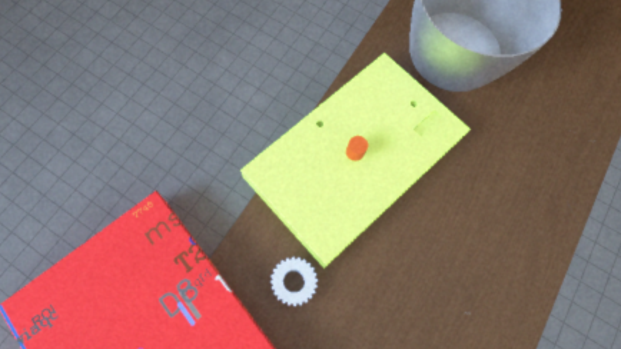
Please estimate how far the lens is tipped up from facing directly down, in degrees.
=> 18
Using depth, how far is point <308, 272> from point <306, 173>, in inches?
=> 2.6
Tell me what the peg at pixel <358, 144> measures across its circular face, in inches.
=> 0.5
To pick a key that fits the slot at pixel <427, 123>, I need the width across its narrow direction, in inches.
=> 0.3
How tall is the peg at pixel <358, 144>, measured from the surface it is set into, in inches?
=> 0.6
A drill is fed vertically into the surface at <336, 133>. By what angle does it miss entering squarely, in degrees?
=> 0
